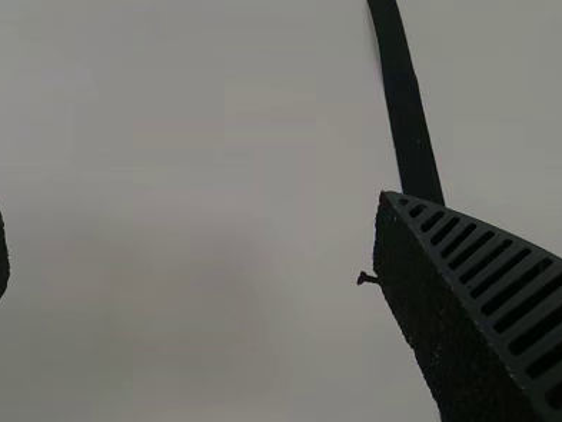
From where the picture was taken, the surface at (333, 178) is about 353 millimeters away.
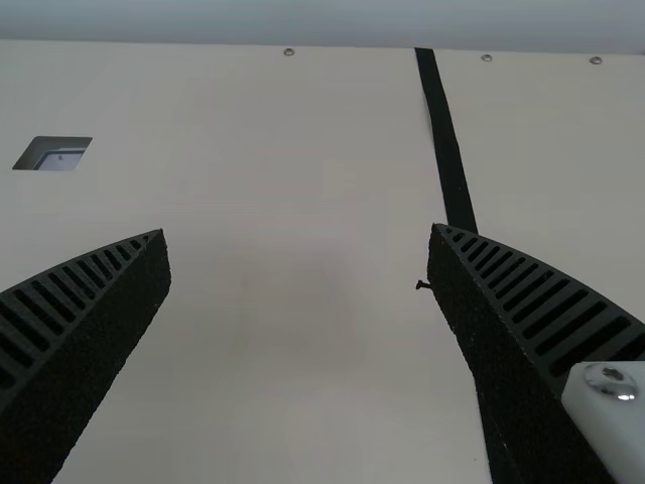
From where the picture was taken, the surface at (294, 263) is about 317 millimeters away.
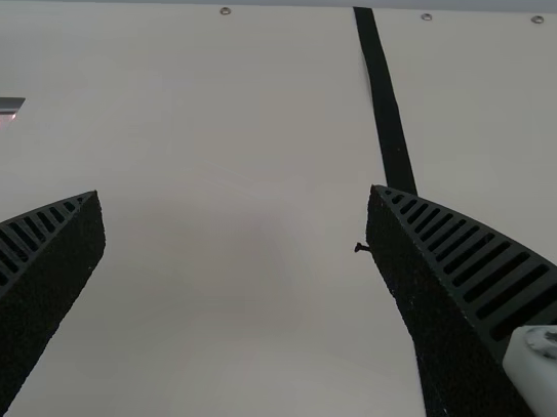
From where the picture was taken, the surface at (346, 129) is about 383 millimeters away.
